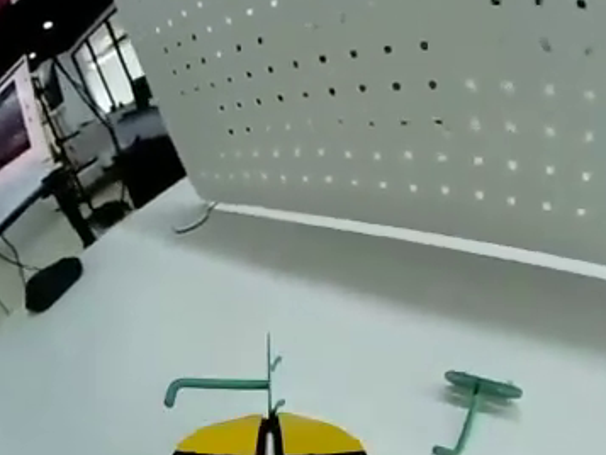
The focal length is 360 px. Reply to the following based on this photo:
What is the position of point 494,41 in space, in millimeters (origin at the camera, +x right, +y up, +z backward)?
(111, 107, -164)

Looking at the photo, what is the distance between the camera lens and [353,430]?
16.7 cm

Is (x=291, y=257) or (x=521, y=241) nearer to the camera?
(x=521, y=241)

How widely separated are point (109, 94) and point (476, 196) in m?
6.130

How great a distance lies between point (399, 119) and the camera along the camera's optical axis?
9.27 inches

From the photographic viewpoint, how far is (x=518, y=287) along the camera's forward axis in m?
0.213

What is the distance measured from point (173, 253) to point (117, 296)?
3.12 inches

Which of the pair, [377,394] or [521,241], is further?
[521,241]

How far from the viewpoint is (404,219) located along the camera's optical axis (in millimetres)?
282

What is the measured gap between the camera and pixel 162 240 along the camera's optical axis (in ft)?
1.372

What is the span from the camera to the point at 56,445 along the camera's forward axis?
185mm

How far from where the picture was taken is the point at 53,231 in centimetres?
310.1

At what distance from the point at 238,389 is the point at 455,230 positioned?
0.634 feet

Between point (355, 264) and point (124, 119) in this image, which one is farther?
point (124, 119)

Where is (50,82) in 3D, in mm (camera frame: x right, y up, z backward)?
(-2006, 1229, -2207)

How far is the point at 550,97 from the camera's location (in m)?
0.161

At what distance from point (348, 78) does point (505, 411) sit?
0.755 ft
